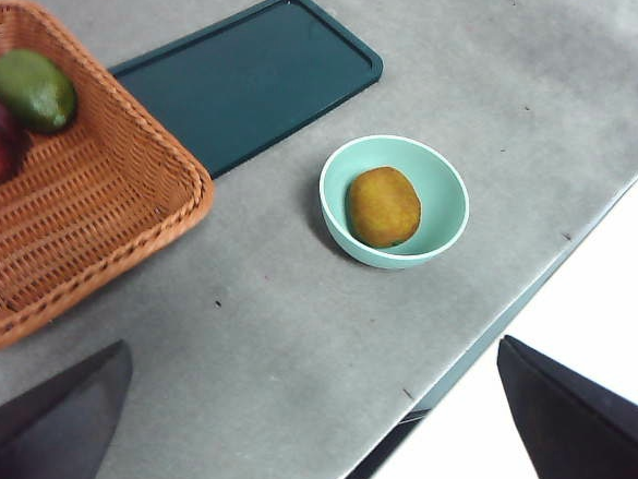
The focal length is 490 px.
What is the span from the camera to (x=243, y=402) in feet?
1.140

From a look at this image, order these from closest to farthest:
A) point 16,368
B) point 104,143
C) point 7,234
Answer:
point 16,368
point 7,234
point 104,143

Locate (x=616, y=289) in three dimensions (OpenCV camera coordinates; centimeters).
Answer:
(25.9, 4.4, 43.4)

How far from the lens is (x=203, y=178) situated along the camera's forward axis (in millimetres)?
359

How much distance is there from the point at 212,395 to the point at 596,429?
299 mm

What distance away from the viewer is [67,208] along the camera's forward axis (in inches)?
15.59

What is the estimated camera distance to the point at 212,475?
0.322 m

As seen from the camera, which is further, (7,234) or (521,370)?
(7,234)

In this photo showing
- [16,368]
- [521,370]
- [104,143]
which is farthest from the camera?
[104,143]

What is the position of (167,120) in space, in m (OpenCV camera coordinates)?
(-0.142, -0.111, 0.463)

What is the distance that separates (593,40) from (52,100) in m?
0.610

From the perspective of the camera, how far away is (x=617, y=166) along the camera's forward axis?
510 mm

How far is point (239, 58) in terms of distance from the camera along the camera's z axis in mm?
517

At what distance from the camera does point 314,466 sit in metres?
0.333

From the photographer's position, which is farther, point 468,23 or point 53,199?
point 468,23

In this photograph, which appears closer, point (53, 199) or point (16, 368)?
point (16, 368)

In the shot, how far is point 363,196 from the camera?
0.403 metres

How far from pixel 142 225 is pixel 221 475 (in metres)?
0.197

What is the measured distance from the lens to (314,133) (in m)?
0.484

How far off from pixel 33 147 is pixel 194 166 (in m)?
0.160

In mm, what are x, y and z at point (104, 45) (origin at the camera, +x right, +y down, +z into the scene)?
(-220, -199, 506)

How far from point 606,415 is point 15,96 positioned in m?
0.438

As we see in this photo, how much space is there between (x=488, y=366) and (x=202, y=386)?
0.711ft
